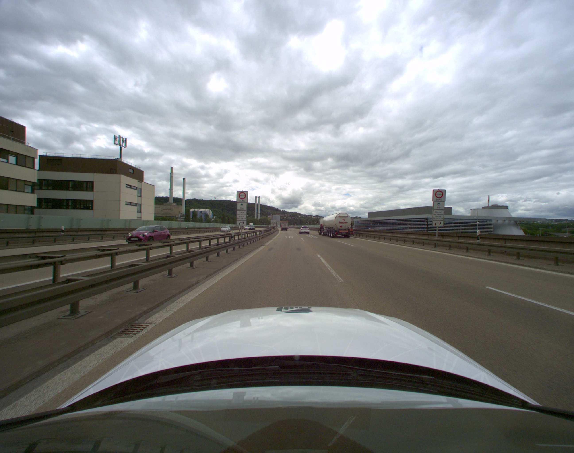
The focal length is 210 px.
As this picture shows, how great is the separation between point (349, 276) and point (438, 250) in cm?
963

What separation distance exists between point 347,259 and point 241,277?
5457mm

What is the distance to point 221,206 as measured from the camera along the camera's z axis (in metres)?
15.7

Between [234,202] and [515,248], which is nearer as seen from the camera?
[515,248]

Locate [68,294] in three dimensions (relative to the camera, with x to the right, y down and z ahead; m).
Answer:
(-3.17, 0.97, 3.06)

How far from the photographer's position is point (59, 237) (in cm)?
1631

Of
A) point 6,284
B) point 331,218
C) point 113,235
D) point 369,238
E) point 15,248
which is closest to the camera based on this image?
point 6,284

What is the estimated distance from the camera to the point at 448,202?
1499 centimetres

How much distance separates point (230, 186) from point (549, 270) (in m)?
16.4

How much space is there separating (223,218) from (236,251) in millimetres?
3997

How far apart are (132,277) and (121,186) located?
5763 centimetres

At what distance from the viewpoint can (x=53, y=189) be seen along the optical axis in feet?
178

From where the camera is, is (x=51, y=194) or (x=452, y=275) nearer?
(x=452, y=275)

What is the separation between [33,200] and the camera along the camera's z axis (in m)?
37.5

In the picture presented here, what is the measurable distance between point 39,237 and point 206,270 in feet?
54.4

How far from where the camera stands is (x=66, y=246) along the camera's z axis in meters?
15.5

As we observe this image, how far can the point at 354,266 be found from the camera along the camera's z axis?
27.2 feet

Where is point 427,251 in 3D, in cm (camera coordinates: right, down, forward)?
(817, 157, 1285)

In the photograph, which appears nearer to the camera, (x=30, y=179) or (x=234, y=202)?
(x=234, y=202)

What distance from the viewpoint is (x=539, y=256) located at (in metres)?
9.38

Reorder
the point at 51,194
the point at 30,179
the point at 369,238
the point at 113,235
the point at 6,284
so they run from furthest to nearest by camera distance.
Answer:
1. the point at 51,194
2. the point at 30,179
3. the point at 369,238
4. the point at 113,235
5. the point at 6,284

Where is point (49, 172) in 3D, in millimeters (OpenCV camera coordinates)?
(-52402, -11324, 46526)

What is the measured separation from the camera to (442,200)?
15.2 meters
